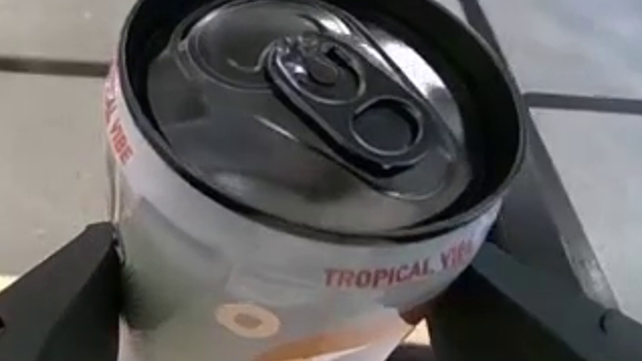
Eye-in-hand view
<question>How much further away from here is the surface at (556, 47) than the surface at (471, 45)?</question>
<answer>1.897m</answer>
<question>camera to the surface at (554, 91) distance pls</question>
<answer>1.850m</answer>
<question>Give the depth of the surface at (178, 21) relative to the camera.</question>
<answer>0.090m</answer>
